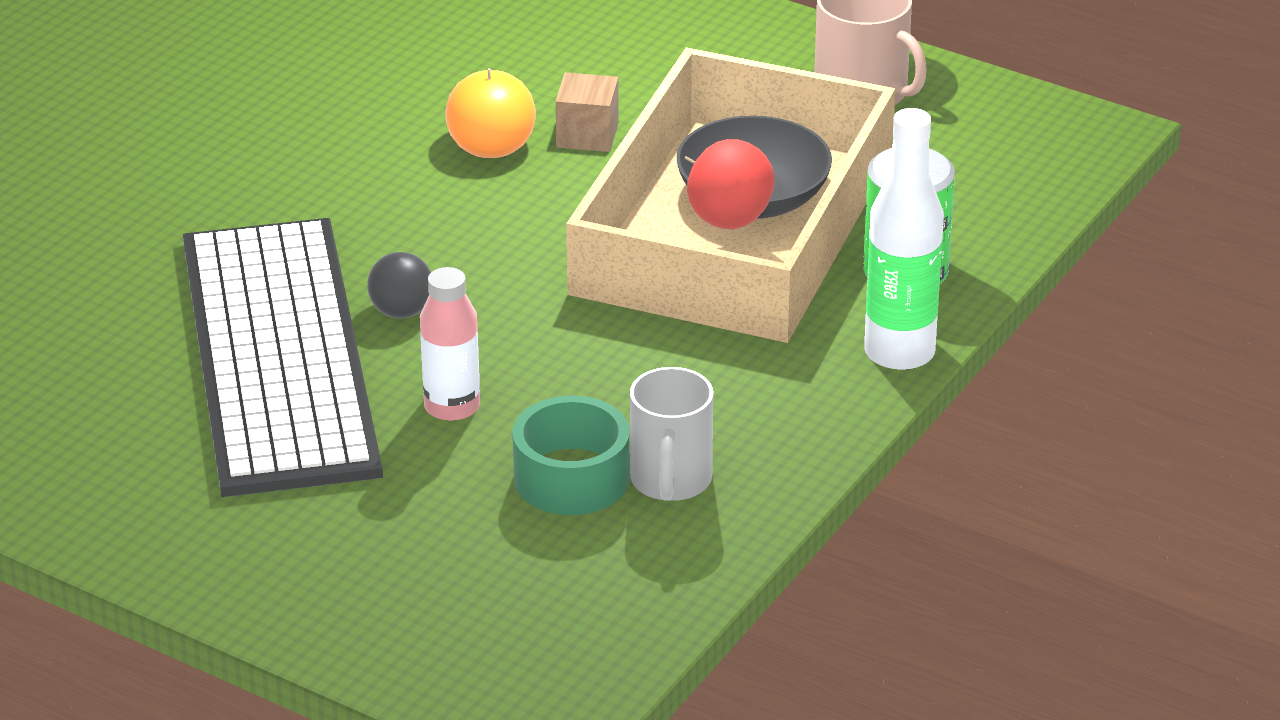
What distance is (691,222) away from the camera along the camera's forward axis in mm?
3059

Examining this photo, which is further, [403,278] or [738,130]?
[738,130]

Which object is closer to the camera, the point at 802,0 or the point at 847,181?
the point at 847,181

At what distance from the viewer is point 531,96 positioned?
313.2 cm

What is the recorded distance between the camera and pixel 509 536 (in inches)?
107.08

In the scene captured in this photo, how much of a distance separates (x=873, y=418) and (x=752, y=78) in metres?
0.44

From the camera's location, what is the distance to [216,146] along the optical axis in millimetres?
3163

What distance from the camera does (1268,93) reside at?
4.90m

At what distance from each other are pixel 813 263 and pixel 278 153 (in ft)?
1.74

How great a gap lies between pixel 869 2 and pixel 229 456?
82.3 centimetres

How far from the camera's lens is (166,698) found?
3897 millimetres

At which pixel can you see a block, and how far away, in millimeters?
[587, 112], 3132 millimeters

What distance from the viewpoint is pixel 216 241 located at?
301.8 centimetres

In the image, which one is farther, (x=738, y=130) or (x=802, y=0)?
(x=802, y=0)

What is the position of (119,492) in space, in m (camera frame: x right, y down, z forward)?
(-0.417, 0.106, 2.764)

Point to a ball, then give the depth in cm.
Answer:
[399, 284], 291.3 cm

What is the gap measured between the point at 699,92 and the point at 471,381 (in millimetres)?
475

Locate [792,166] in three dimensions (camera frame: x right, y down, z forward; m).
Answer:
(0.137, -0.174, 3.110)

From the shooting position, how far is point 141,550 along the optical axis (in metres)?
2.71
